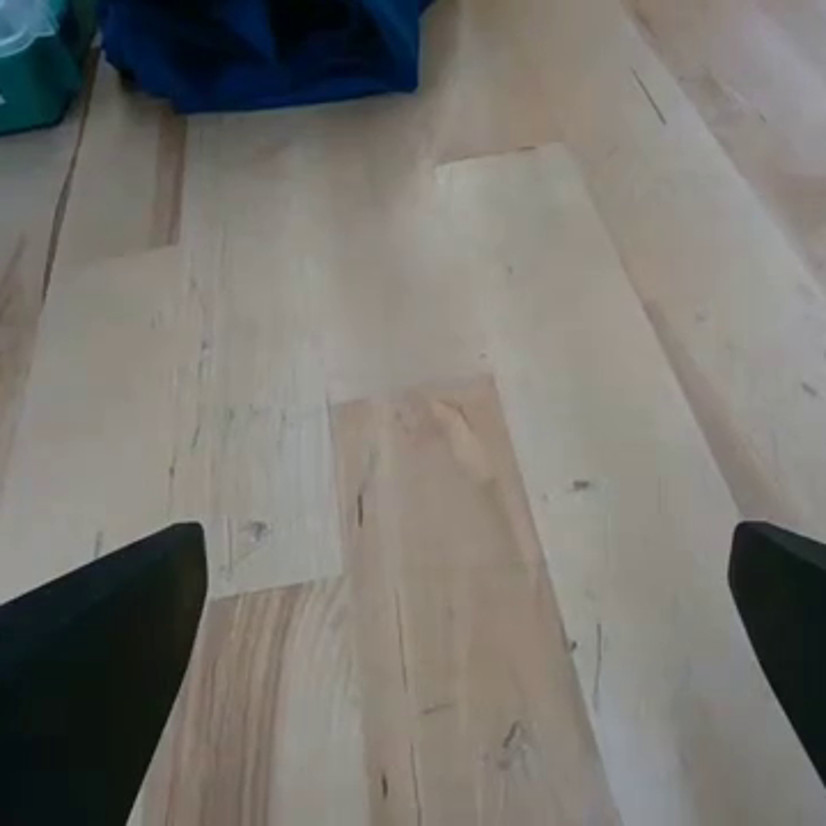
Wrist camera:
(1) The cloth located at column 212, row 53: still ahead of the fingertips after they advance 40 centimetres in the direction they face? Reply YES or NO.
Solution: NO
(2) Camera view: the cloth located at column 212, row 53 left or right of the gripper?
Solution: left
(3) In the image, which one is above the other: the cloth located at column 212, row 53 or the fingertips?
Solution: the cloth located at column 212, row 53
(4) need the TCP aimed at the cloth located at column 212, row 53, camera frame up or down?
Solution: up
